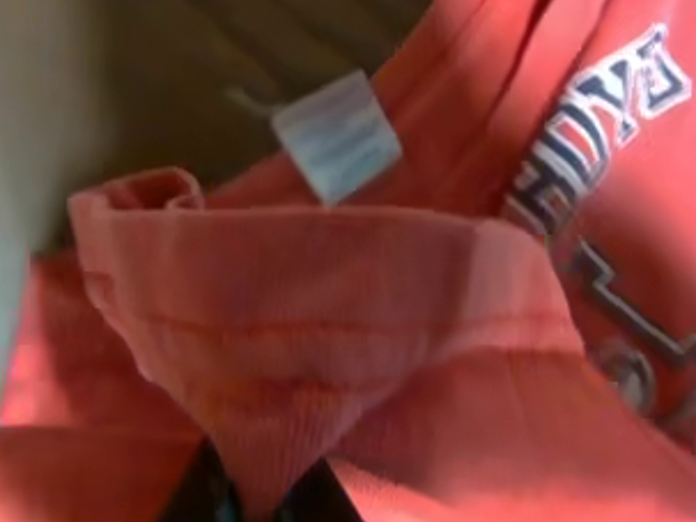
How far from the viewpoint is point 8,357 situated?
0.712ft

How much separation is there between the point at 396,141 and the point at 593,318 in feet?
0.366

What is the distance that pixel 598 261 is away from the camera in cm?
29.5

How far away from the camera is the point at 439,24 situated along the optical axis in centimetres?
24.5

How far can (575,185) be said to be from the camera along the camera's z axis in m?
0.276

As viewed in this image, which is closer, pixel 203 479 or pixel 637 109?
pixel 203 479

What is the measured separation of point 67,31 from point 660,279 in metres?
0.239

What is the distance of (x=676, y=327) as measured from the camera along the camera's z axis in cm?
31.8

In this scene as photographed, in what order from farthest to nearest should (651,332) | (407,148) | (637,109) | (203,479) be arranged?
(651,332) → (637,109) → (407,148) → (203,479)

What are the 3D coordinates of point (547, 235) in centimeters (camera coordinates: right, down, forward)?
(7.0, -1.0, 27.7)

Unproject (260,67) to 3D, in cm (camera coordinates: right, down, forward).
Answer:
(-2.7, -6.0, 22.7)

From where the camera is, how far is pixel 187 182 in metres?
0.220

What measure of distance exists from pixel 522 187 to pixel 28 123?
163 millimetres

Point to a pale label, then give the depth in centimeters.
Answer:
[336, 139], 24.0 centimeters

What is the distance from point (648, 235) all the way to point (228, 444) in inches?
10.04

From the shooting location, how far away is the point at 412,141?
249 millimetres

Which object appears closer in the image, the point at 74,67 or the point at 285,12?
the point at 74,67

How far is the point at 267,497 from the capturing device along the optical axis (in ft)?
0.266
